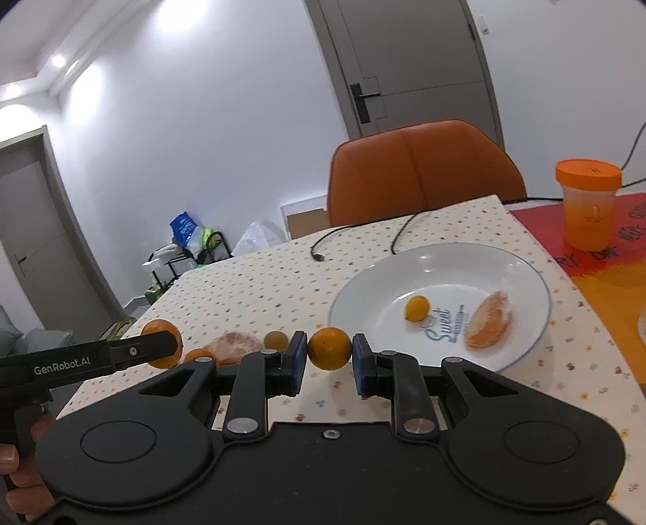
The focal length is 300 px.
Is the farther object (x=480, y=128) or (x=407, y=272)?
(x=480, y=128)

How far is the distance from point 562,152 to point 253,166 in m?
1.62

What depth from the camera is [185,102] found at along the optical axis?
1.55 m

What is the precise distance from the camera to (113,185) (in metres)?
1.89

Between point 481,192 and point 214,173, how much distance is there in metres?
1.64

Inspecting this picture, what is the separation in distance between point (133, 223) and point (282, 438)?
2.56 meters

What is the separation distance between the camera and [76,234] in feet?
6.23

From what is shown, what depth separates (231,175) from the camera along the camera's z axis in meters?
1.76

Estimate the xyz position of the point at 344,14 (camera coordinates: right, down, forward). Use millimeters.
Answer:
(68, -1368, 1202)

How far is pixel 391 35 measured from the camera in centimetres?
123.2

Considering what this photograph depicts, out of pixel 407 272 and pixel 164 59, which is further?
pixel 164 59

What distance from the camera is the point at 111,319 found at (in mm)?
2273

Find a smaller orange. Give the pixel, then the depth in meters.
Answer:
[329,348], 0.124 meters

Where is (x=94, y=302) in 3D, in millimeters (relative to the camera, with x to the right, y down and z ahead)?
(-2177, 322, 2116)

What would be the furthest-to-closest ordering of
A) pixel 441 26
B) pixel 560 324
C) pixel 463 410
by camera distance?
pixel 441 26 > pixel 560 324 > pixel 463 410

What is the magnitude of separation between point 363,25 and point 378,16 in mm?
103

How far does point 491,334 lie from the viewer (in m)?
0.22

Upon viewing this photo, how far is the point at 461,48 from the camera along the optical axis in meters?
1.20
